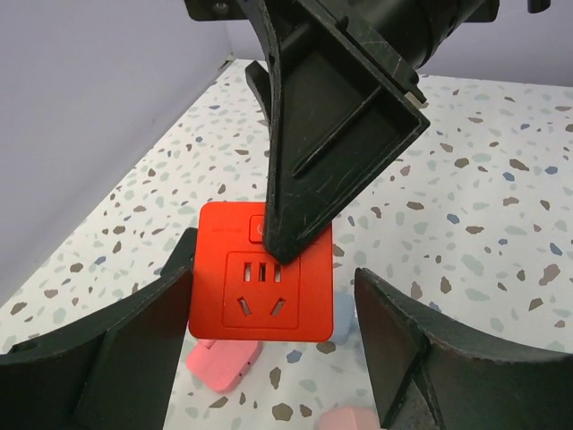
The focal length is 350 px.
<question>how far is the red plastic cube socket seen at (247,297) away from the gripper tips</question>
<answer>14 mm</answer>
